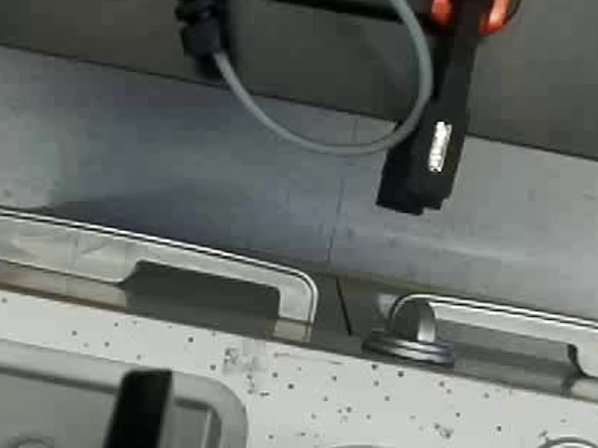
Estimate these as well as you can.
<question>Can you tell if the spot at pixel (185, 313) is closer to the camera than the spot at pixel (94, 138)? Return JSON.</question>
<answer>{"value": true}</answer>
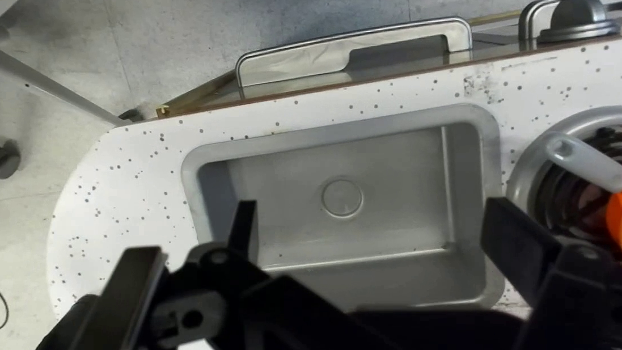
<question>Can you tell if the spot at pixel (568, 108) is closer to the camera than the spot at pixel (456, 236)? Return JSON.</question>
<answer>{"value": true}</answer>
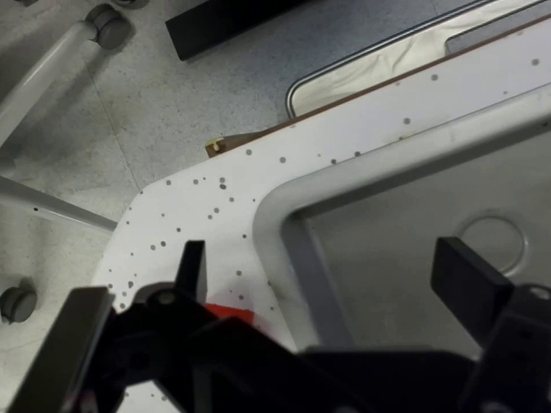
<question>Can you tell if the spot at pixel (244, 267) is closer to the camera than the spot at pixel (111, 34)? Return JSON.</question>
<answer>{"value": true}</answer>
